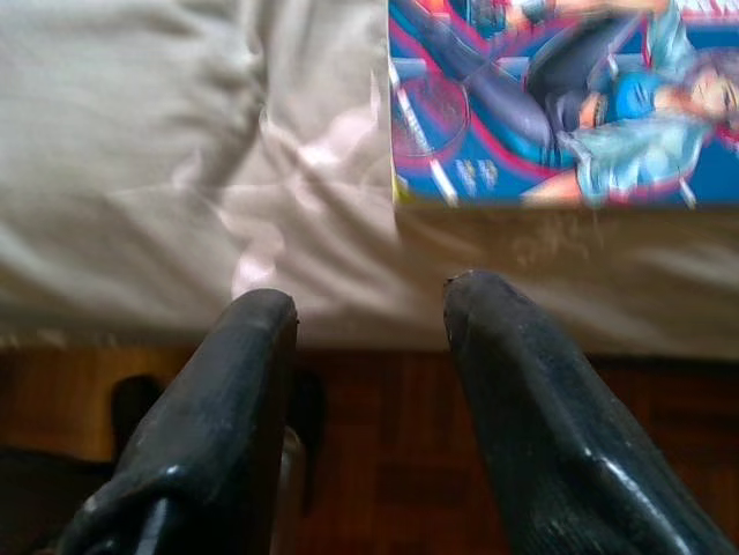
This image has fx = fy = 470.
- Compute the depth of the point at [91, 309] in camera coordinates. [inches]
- About 10.1 in
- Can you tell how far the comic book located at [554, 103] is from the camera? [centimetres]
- About 21.3 cm
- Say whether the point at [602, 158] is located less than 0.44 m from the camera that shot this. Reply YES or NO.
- YES
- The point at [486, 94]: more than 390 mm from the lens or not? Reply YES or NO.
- NO
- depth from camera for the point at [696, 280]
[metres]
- About 0.235 m
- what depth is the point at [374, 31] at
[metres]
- About 0.220 m
